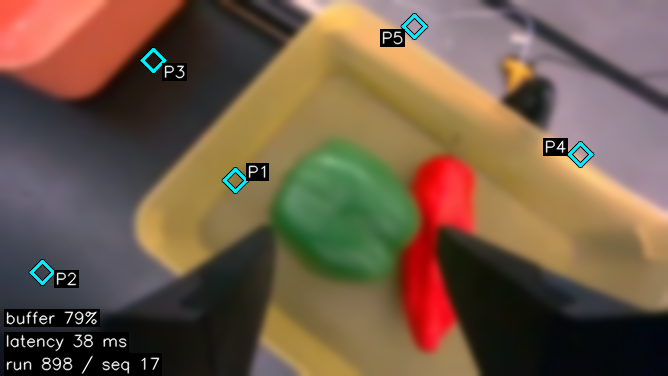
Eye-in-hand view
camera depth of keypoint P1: 0.243 meters
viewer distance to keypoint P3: 0.264 meters
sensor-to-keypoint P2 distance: 0.221 meters
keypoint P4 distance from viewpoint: 1.182 meters
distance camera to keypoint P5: 1.275 meters
